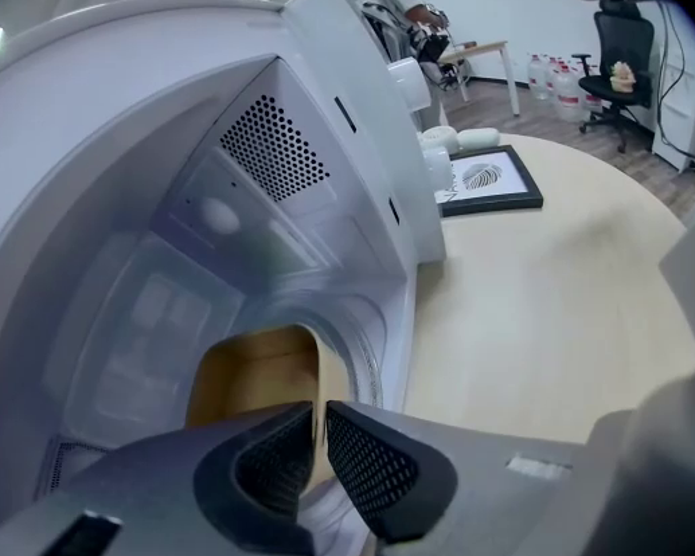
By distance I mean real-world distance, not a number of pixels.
Tell me the distance between pixel [425, 410] and pixel [473, 382].
0.05 metres
Depth of pixel [425, 410] from the viewer?
0.16 metres
Let me know the depth of pixel [500, 214].
0.24 metres
Tell me the distance from the camera to pixel [475, 359].
0.17 metres
Please report the distance between the lens and pixel [473, 382].
0.16 metres
